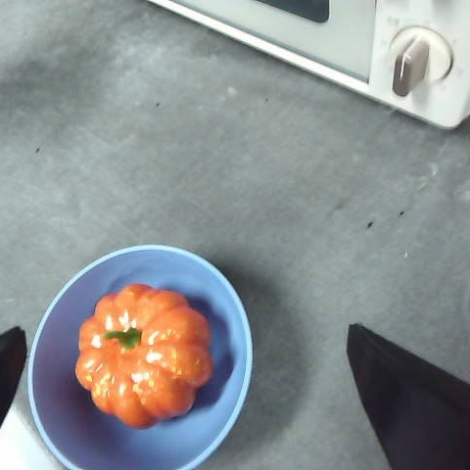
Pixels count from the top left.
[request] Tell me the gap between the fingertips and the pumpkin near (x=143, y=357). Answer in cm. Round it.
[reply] 13 cm
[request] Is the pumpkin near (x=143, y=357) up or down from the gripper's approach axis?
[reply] down
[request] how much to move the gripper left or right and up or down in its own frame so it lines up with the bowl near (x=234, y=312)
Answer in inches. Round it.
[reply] right 1 in and down 3 in
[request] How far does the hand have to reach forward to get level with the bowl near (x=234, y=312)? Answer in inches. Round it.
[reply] 5 in
